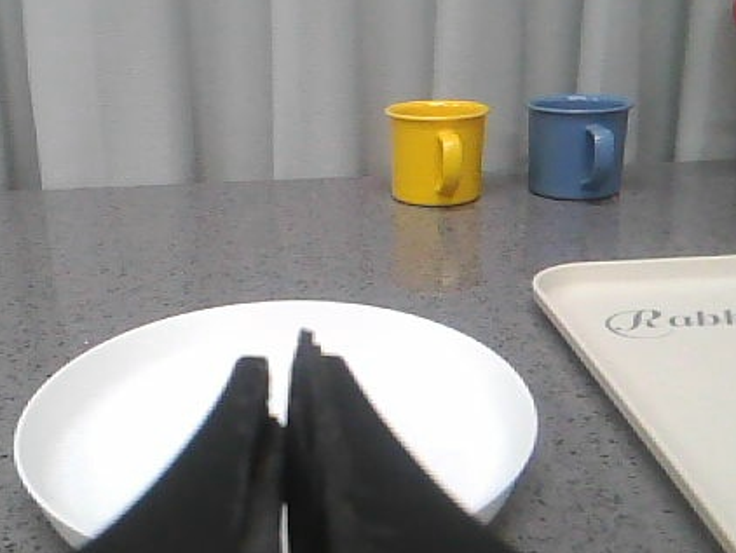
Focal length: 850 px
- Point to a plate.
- (138, 400)
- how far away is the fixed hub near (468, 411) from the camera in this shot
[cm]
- no fixed hub in this image
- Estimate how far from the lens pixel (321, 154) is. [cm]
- 73.5 cm
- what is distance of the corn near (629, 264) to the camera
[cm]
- no corn visible
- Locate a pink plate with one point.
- no pink plate in view
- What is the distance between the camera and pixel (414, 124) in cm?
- 62.4 cm
